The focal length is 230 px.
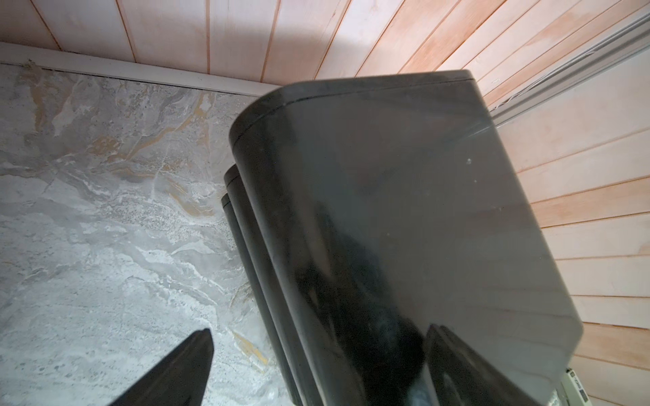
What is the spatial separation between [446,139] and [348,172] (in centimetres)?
9.3

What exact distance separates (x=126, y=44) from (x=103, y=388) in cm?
30.5

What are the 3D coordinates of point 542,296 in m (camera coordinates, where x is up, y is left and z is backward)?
(-0.058, -0.155, -0.157)

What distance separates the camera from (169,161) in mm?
238

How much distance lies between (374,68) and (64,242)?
41.1 cm

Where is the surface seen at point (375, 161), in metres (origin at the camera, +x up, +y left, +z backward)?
(0.022, -0.028, -0.115)

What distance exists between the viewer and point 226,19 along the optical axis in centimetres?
23.8

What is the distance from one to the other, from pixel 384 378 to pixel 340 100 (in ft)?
0.37

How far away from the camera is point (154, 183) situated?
0.750ft

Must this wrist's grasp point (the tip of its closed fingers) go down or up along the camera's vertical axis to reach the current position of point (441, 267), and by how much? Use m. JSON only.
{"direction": "up", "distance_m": 0.022}

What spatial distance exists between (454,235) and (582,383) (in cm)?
66.7

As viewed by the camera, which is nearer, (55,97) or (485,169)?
(485,169)

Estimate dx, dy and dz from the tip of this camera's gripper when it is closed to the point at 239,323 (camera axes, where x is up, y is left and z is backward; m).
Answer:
(-0.062, 0.082, -0.137)

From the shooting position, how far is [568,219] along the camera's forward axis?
47.3cm

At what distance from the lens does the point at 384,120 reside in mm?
128

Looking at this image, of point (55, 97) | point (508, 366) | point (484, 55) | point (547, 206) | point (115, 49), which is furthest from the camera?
point (547, 206)

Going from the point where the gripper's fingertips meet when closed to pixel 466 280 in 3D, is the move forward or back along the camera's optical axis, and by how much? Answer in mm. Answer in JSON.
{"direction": "forward", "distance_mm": 25}

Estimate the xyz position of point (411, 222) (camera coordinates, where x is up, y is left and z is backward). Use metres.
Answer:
(-0.007, -0.046, -0.115)

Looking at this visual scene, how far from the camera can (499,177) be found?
179mm

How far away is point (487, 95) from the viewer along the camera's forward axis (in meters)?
0.49

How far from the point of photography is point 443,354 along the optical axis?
78 mm

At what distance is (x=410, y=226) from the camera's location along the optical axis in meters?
0.11

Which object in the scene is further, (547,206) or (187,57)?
(547,206)

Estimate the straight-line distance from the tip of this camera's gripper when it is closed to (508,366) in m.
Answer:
0.10

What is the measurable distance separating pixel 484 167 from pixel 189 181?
0.27 meters

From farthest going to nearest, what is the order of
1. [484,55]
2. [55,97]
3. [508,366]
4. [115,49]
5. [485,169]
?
[484,55]
[115,49]
[55,97]
[485,169]
[508,366]

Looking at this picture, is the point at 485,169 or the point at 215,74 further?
the point at 215,74
